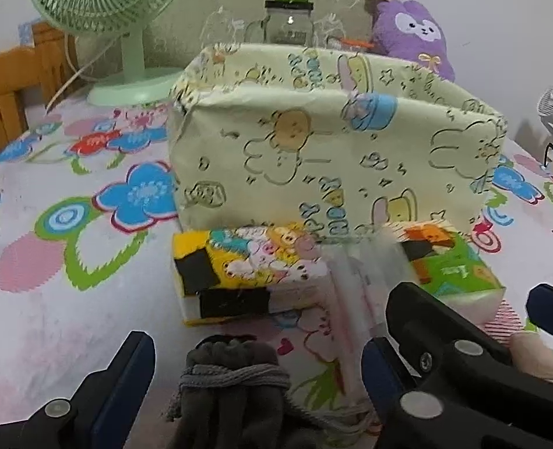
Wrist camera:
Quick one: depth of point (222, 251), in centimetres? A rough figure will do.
18 cm.
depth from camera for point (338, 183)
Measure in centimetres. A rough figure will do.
20 cm.
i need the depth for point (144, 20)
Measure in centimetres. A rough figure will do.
39 cm.
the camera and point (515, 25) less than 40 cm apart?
No.
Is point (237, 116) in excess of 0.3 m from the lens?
No.
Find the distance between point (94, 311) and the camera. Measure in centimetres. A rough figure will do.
17 cm.
